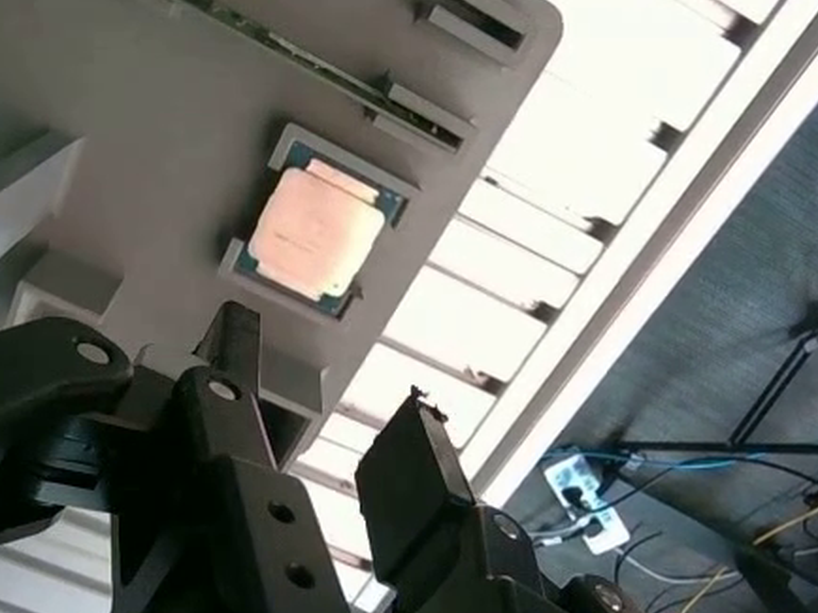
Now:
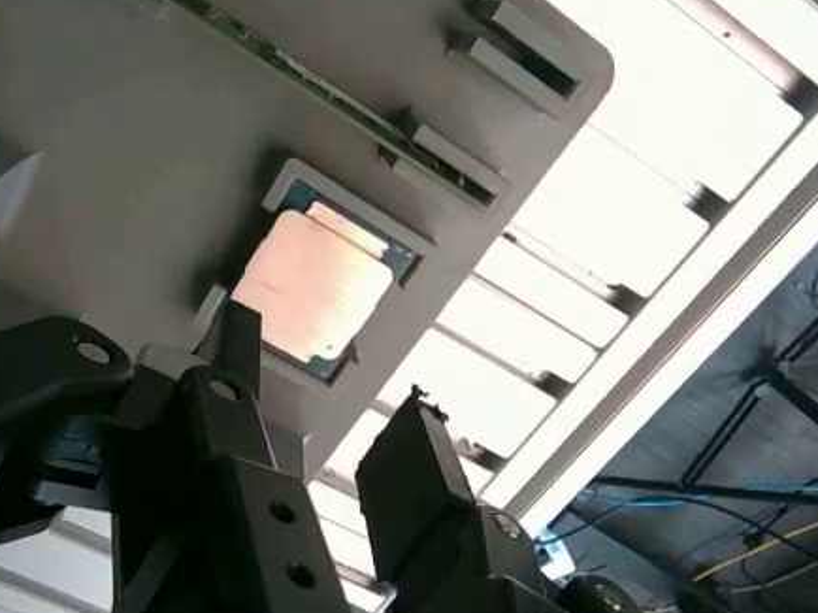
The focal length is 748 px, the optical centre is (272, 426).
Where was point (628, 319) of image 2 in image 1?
[604, 246]
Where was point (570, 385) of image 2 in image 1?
[557, 311]
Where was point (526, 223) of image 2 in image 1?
[504, 167]
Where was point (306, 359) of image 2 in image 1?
[316, 297]
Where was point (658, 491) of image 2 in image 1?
[709, 452]
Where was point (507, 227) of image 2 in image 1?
[485, 170]
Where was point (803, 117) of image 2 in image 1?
[742, 50]
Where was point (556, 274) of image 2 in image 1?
[534, 209]
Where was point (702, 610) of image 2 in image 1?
[764, 573]
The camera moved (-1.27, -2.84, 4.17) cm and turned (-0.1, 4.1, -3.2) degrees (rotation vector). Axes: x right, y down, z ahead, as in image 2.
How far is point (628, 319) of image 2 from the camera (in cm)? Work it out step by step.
Same point in image 1: (604, 246)
Lens distortion: small
Without the rotation = (604, 246) rotated by (0.1, -4.1, 3.2) degrees = (551, 267)
Disparity in x = 551 − 628 = -77 px
Pixels from centre = 551 − 272 = 279 px
Depth = (focal length × move right − pixels from centre × move ahead) / disparity = (748 × (-1.27) − 279 × 4.17) / (-77) = (-949.96 − 1163.43) / (-77) = -2113.39 / (-77) = 27.4 cm
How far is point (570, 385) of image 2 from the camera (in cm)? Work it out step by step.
Same point in image 1: (557, 311)
Lens distortion: small
Without the rotation = (557, 311) rotated by (0.1, -4.1, 3.2) degrees = (503, 327)
Disparity in x = 503 − 570 = -67 px
Pixels from centre = 503 − 272 = 231 px
Depth = (focal length × move right − pixels from centre × move ahead) / disparity = (748 × (-1.27) − 231 × 4.17) / (-67) = (-949.96 − 963.27) / (-67) = -1913.23 / (-67) = 28.6 cm
